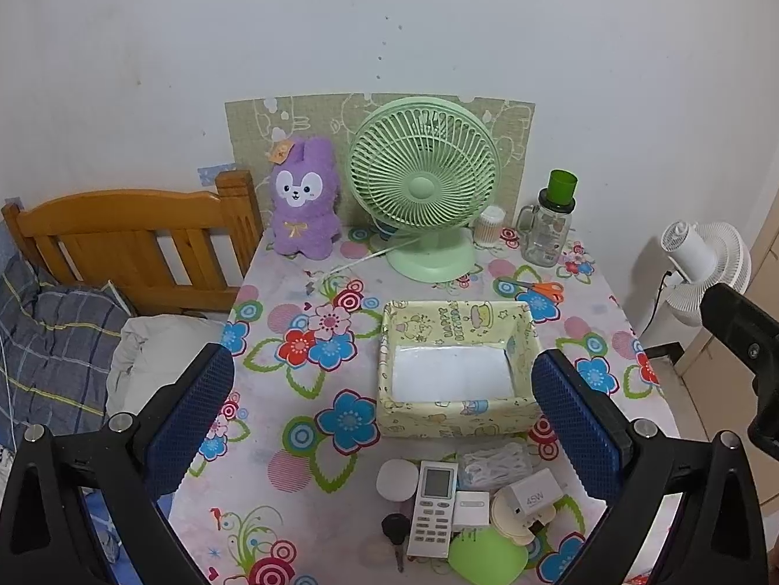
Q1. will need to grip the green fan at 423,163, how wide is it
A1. Maybe 20.5 centimetres.

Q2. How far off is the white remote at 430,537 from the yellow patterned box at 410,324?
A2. Looks like 28.0 centimetres.

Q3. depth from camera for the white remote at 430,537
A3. Its depth is about 28.3 centimetres.

